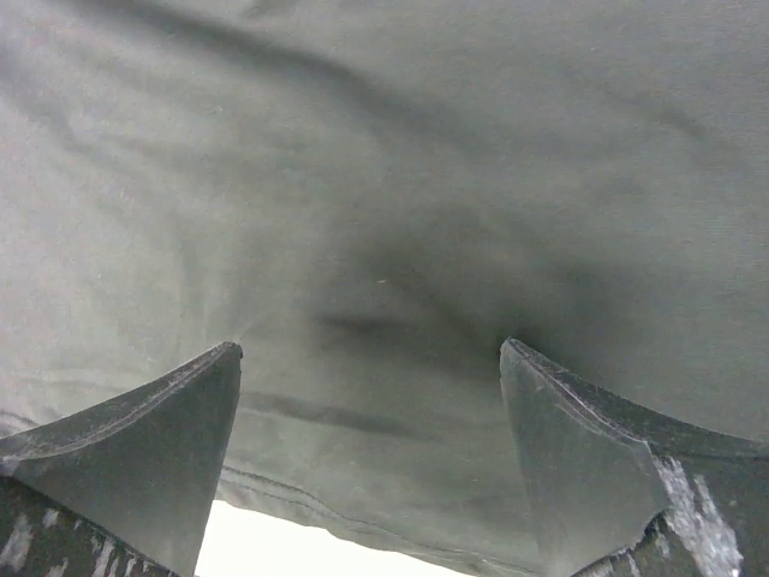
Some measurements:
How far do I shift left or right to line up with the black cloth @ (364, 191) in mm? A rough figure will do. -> 1 mm to the left
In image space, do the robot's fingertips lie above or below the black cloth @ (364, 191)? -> below
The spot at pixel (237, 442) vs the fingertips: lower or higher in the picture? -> lower
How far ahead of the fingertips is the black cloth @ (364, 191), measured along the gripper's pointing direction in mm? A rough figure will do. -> approx. 39 mm
